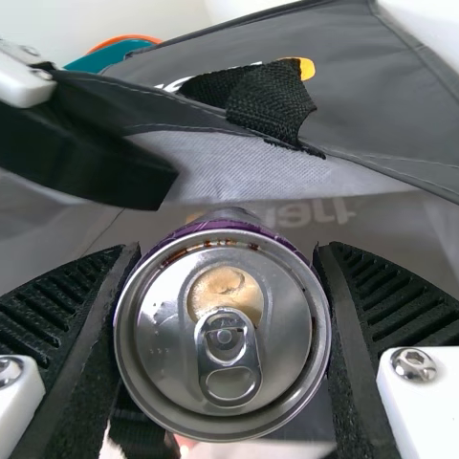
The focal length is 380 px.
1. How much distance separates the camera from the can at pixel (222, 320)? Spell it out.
Ninety-one millimetres.
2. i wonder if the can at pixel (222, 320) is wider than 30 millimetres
Yes.
